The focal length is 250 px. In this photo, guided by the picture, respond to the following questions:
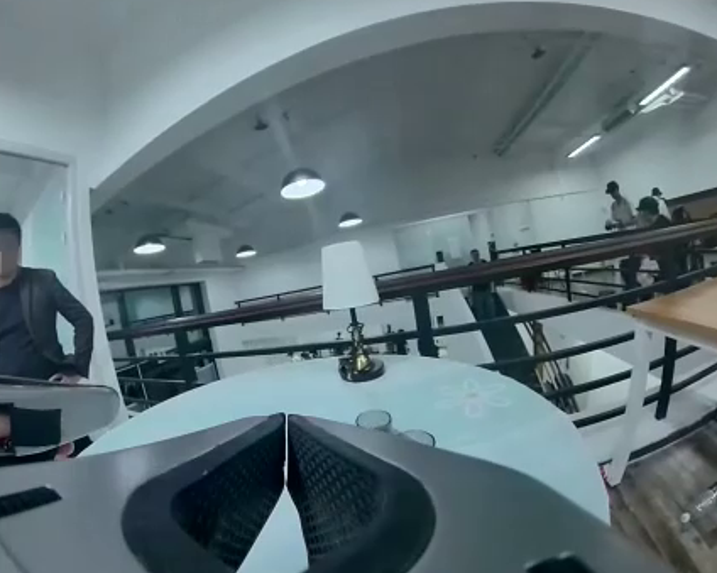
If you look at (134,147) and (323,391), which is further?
(134,147)

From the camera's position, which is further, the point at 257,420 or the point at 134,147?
the point at 134,147

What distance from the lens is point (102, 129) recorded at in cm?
121.9

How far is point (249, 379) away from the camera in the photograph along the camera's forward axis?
75.8 centimetres

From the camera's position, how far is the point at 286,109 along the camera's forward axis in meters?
2.606

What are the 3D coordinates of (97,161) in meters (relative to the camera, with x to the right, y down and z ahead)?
(-1.926, -1.030, 1.201)

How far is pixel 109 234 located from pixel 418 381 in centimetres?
522.9

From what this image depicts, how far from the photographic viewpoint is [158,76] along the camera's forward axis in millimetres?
1110

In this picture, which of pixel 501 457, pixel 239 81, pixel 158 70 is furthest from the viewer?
pixel 158 70

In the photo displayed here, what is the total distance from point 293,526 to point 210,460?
11.70 inches

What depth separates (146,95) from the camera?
1126mm

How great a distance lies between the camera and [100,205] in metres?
1.410

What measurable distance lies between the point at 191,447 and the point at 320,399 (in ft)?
1.873

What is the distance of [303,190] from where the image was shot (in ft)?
8.846

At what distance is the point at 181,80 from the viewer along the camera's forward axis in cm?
107.0

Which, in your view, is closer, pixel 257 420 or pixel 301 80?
pixel 257 420

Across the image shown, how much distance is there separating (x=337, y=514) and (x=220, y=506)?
3.9cm

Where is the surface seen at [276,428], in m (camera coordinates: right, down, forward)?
(-0.031, 0.058, 0.092)

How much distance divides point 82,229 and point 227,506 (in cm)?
217.5

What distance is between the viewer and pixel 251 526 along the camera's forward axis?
68 millimetres

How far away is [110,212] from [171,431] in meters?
4.733

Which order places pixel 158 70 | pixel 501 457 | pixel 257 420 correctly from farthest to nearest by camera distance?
pixel 158 70
pixel 501 457
pixel 257 420

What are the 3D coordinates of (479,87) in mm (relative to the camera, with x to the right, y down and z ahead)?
(1715, -2551, 2886)
